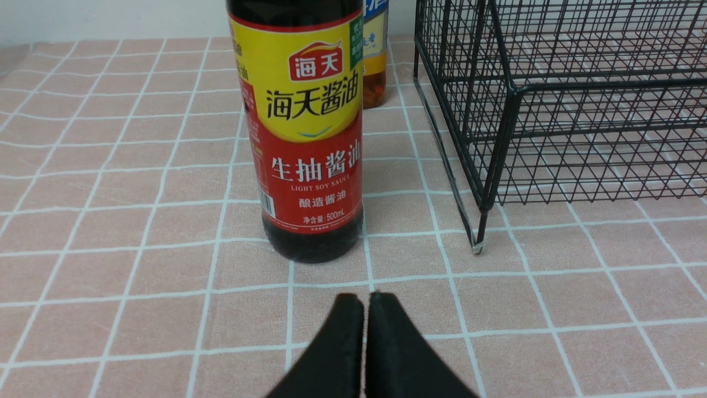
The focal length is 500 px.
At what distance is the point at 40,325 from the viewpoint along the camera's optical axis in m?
0.277

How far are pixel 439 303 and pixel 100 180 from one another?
0.862 ft

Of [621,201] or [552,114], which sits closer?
[621,201]

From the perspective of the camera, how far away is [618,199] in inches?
13.99

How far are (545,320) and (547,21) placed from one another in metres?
0.414

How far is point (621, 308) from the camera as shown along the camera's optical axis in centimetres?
28.5

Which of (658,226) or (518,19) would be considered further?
(518,19)

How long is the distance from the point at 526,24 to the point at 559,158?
22.9 centimetres

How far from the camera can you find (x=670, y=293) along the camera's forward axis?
0.294 metres

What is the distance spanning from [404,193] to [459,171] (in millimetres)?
49

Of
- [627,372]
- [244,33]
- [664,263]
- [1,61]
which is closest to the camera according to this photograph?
[244,33]

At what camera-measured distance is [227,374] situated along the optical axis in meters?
0.254

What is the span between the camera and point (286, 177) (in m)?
0.253

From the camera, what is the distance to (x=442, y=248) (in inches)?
12.58

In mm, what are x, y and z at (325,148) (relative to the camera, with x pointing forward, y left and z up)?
(242, 15, 28)

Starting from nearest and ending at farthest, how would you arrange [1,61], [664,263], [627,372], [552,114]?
[627,372], [664,263], [552,114], [1,61]

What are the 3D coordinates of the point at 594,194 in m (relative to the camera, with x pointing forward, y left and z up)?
(0.359, -0.171, 0.007)

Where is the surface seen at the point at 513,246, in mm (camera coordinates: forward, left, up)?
(321, -102, -27)

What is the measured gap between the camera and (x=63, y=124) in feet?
1.398

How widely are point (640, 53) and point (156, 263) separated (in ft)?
1.660

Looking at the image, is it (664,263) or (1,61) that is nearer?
(664,263)

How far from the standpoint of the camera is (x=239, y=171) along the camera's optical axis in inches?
14.97

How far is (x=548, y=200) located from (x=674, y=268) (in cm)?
8.6
